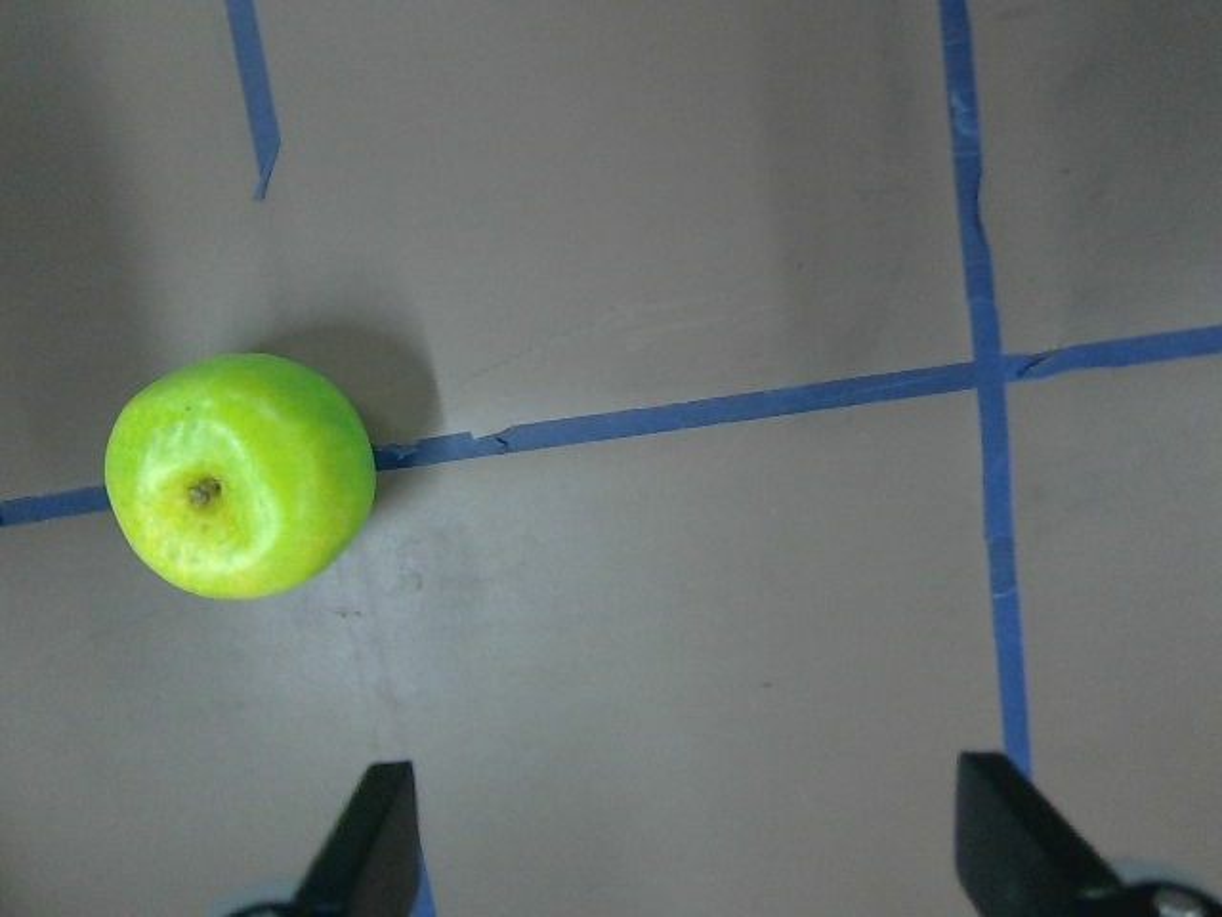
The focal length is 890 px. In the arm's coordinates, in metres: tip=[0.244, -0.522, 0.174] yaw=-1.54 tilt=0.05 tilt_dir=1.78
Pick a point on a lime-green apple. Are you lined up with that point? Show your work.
Lime-green apple: pixel (239, 459)
Spot straight below the gripper: (670, 554)
Offset right in the picture ≈ -0.132 m
Offset up in the picture ≈ 0.047 m
Picture right, in the arm's axes = (cos(yaw), sin(yaw)) = (cos(-1.54), sin(-1.54)) = (0.031, -1.000)
Picture up, in the arm's axes = (-sin(yaw), cos(yaw)) = (1.000, 0.031)
Move = offset right × picture right + offset up × picture up = -0.132 × (0.031, -1.000) + 0.047 × (1.000, 0.031) = (0.043, 0.133) m
Goal = tip + move = (0.244, -0.522) + (0.043, 0.133) = (0.287, -0.389) m
Distance to move = √(0.043² + 0.133²) = 0.140 m
Lined up (within 0.02 m)? 0.140 ≥ 0.02, so no
